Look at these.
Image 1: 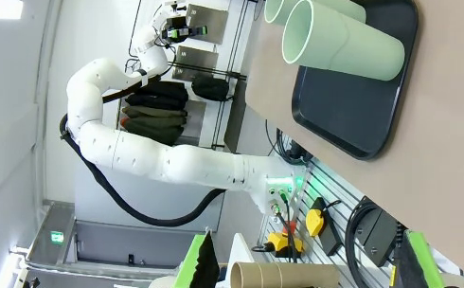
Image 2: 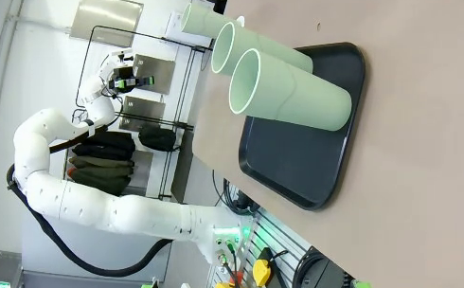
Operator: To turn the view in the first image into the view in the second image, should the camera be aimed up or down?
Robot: up
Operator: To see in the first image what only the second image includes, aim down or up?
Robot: up
